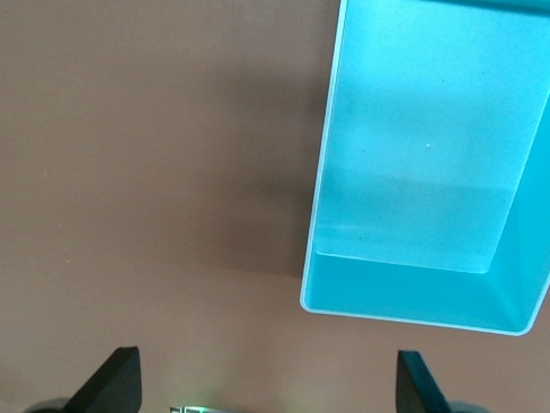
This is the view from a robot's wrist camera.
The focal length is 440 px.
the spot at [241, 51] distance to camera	449 mm
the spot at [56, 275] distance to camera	586 mm
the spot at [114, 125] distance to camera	495 mm
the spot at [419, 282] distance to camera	505 mm
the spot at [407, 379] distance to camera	129 mm
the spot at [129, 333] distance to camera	615 mm
